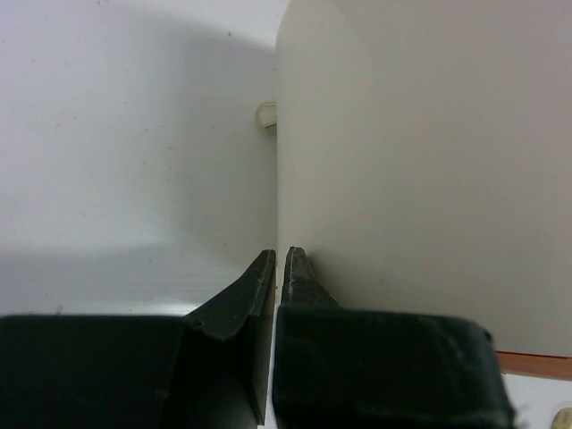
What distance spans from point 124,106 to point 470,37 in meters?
0.21

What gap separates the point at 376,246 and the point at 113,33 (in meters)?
0.23

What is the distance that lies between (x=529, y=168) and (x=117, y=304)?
0.22 m

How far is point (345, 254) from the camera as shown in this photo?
0.14m

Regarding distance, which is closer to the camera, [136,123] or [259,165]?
[136,123]

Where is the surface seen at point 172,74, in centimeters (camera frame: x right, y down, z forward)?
(-8.4, -10.5, 25.2)

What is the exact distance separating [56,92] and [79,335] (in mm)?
236

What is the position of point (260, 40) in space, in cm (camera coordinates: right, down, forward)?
(-2.3, -15.0, 29.1)

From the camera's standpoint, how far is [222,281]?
0.25 m

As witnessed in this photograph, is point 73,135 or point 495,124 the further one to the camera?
point 73,135

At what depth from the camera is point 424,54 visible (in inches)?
4.47

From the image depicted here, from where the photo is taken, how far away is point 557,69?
0.300 feet

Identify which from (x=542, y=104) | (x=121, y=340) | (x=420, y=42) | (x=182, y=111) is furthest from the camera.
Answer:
(x=182, y=111)

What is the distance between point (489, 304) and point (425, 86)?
0.07 metres

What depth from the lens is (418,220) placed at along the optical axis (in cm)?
11.6

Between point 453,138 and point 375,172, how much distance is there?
0.096 ft

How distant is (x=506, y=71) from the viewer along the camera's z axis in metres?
0.10

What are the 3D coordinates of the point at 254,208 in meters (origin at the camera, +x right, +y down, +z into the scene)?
(-0.026, -0.008, 0.271)

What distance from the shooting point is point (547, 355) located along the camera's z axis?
93 millimetres

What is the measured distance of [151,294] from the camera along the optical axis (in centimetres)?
22.7

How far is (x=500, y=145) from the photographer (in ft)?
0.32

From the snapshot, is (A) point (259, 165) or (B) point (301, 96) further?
(A) point (259, 165)

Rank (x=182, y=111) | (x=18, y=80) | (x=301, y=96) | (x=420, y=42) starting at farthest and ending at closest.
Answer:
(x=182, y=111) > (x=18, y=80) > (x=301, y=96) > (x=420, y=42)
